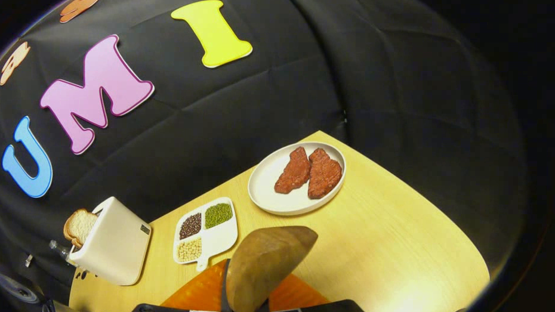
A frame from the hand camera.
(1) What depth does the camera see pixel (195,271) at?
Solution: approx. 267 millimetres
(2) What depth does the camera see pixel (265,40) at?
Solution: approx. 540 millimetres
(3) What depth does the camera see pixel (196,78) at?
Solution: approx. 486 millimetres
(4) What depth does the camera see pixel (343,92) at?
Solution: approx. 705 millimetres
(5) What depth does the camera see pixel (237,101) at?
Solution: approx. 567 millimetres
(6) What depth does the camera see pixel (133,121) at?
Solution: approx. 431 millimetres
